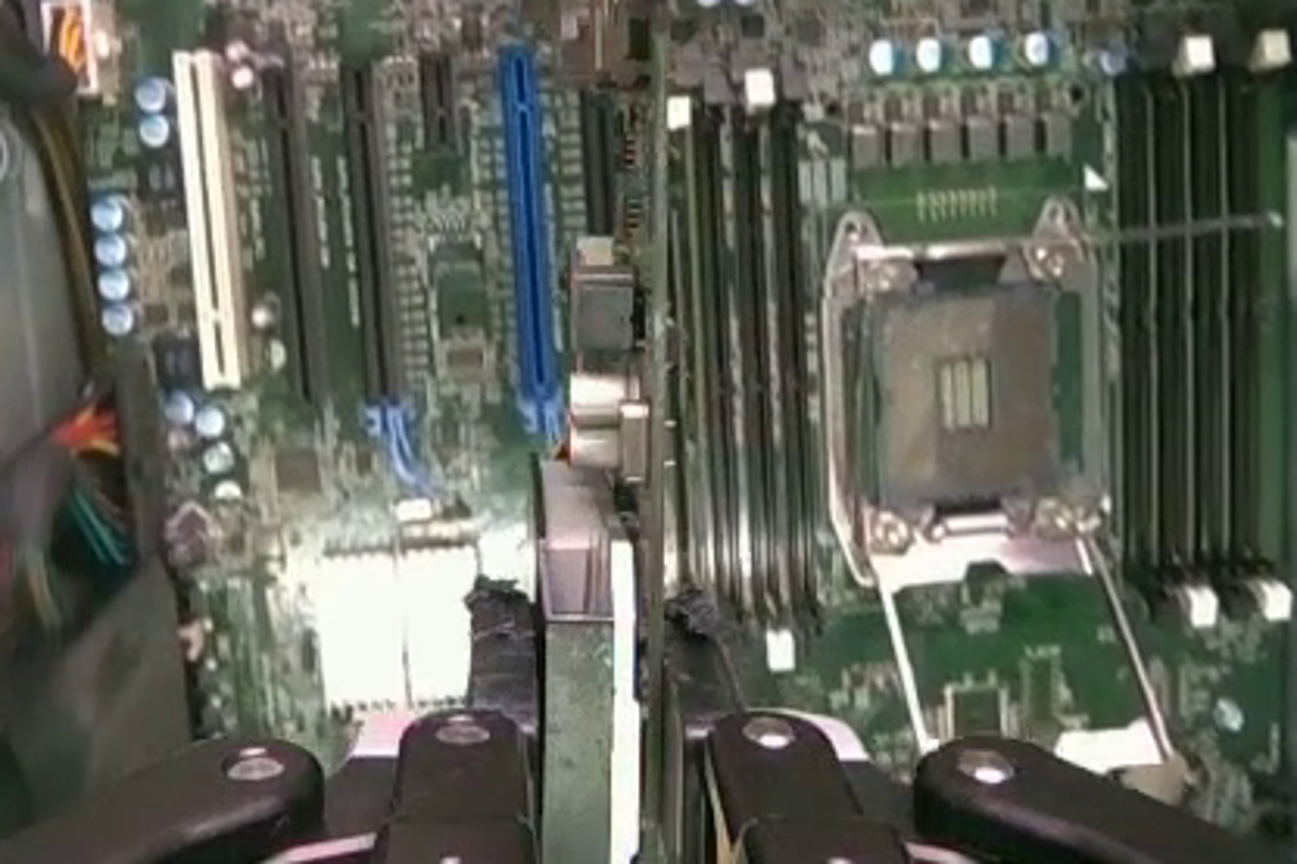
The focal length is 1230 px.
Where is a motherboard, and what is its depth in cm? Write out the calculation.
Location: (936, 145)
Endpoints: (103, 309), (1279, 287)
Size in the image = √((1279 - 103)² + (309 - 287)²) = 1176 px
Physical size ≈ 31.6 cm
Depth = focal length × physical size / size in the image = 1230 × 31.6 / 1176 = 33.1 cm
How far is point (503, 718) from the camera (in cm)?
11.1
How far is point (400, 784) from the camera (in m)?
0.097
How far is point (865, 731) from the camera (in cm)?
34.3
